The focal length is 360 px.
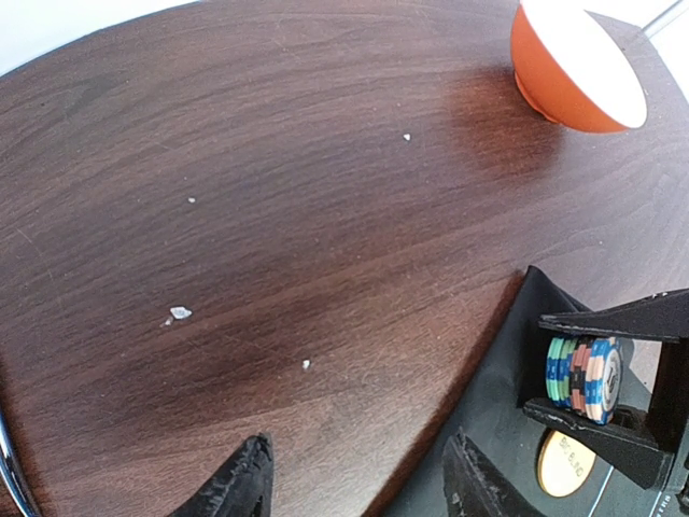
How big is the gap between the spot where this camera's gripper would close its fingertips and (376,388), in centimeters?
5.5

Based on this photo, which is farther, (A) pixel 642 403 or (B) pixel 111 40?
(A) pixel 642 403

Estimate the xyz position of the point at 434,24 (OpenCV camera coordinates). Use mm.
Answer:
(56, -172, 210)

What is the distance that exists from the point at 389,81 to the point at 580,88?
0.360ft

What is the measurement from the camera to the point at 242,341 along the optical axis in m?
0.137

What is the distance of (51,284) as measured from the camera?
4.60 inches

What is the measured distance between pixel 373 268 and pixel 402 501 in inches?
4.13

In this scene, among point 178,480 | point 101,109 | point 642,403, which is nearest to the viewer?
point 178,480

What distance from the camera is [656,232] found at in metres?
0.241

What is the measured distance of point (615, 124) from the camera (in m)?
0.166

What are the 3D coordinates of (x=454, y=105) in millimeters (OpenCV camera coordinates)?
(60, -98, 195)

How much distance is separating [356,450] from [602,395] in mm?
106

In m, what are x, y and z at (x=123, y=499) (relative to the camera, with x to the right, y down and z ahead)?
(-0.096, 0.095, 0.107)

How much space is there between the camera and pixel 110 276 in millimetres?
126

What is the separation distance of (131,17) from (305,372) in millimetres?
221

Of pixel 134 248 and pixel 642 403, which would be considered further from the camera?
pixel 642 403

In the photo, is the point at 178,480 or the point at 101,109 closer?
the point at 178,480

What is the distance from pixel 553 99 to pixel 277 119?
0.162 metres

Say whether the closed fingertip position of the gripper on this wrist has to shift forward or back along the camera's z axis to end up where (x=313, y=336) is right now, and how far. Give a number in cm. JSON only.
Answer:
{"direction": "forward", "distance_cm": 5.2}

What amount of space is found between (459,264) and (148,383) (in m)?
0.149

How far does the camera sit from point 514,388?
0.161 metres

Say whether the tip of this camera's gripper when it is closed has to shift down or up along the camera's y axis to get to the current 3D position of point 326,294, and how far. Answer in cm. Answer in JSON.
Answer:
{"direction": "up", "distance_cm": 4.2}

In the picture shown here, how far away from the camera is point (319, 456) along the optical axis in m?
0.135

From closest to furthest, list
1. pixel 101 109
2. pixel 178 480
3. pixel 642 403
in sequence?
1. pixel 178 480
2. pixel 101 109
3. pixel 642 403

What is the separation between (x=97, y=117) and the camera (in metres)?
0.136

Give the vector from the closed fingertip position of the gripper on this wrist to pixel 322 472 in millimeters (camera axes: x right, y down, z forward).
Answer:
(-14, 32, 40)

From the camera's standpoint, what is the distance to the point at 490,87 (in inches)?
8.23
